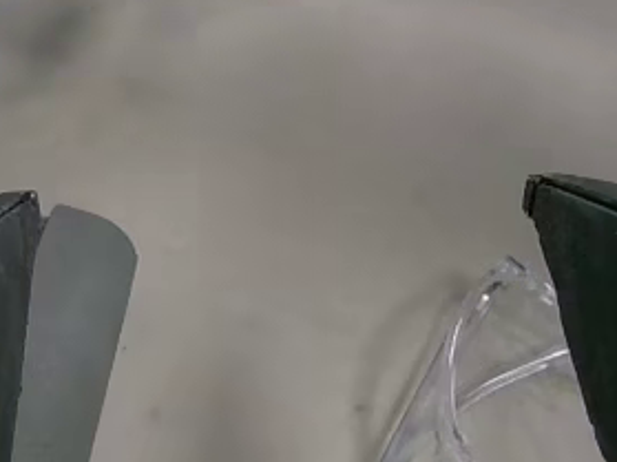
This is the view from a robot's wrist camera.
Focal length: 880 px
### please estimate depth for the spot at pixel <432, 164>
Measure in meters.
About 0.238 m

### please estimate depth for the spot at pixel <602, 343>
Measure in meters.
About 0.093 m

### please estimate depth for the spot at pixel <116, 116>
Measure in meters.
About 0.246 m

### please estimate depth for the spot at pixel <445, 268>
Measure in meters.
About 0.216 m

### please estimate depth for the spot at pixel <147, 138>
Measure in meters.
About 0.240 m

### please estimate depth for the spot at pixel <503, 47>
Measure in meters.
About 0.271 m

